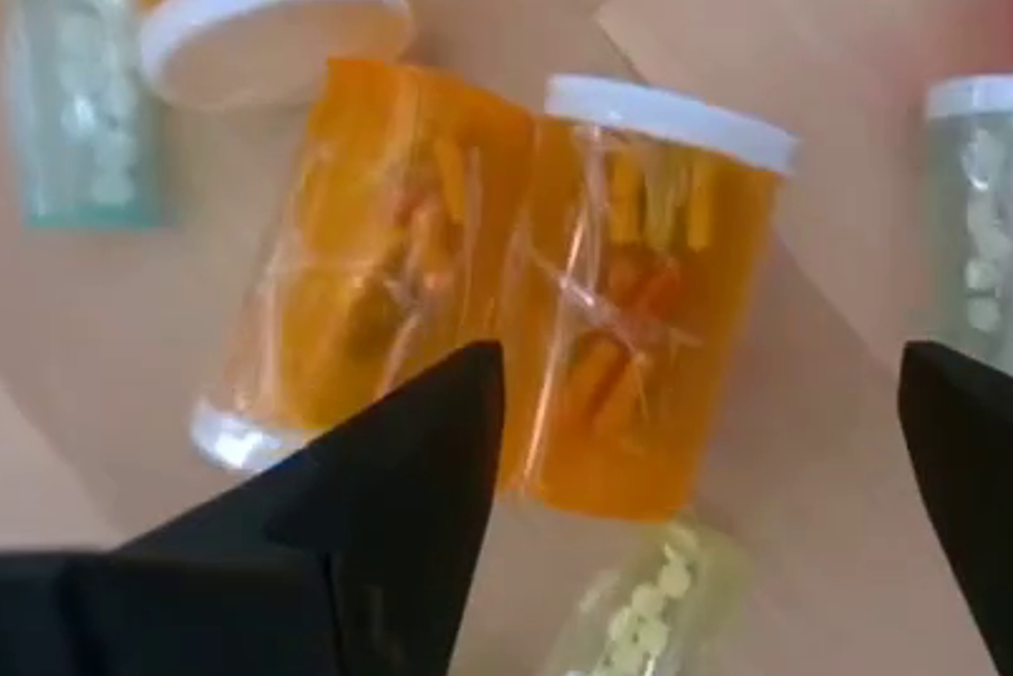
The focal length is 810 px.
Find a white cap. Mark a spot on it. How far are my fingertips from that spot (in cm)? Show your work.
Where the fingertips would meet: pixel (704, 373), depth ≈ 10.9 cm
White cap: pixel (248, 34), depth ≈ 13.8 cm
Ahead = object depth - fingertip depth = 13.8 - 10.9 = 2.9 cm
Right of the fingertips ≈ -7.6 cm
Down from the fingertips ≈ -5.3 cm
Straight-line distance = √(ahead² + right² + down²) = √(2.9² + (-7.6)² + (-5.3)²) = 9.7 cm
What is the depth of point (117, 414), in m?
0.163
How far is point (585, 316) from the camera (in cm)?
13.0
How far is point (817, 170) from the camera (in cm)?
16.8
